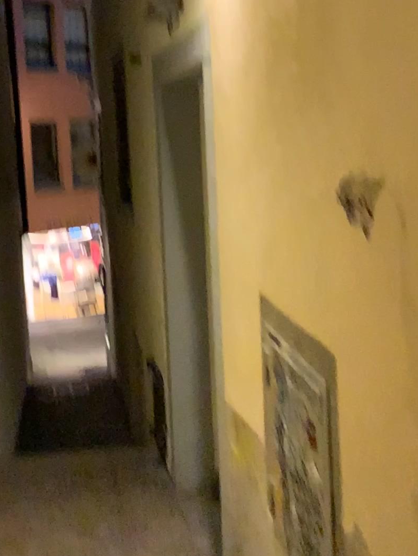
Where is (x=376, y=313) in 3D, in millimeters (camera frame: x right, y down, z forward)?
(352, 75, 1802)

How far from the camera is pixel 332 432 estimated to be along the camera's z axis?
2.17m

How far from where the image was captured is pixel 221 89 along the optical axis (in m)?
3.40

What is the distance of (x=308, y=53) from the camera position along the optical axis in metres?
2.17

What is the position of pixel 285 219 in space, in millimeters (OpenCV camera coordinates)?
(222, -172, 2462)

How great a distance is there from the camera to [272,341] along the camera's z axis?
2.66 metres

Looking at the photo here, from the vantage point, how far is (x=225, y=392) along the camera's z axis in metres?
3.69

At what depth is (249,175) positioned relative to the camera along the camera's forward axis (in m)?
3.02

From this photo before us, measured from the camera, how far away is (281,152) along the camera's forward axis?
2.48 m

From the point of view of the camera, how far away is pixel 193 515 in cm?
478

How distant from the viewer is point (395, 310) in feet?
5.56
